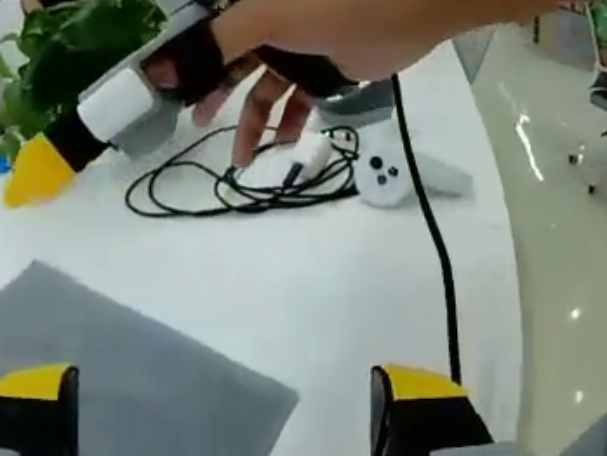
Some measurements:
- greater camera distance (the leafy plant near (70,49), the gray towel near (152,415)): leafy plant
- greater camera distance (the white controller near (392,176), the surface at (404,291)): white controller near (392,176)
- greater camera distance (the surface at (86,86), the surface at (498,150)): surface at (498,150)
- greater camera distance (the white desk near (270,258), the surface at (336,122)): surface at (336,122)
- greater camera distance (the surface at (13,103), the surface at (138,342)): surface at (13,103)
- the surface at (340,248) z distance from camera (metres): 0.36
- 3D dist the surface at (13,103) to the white controller near (392,176) (metres): 0.52
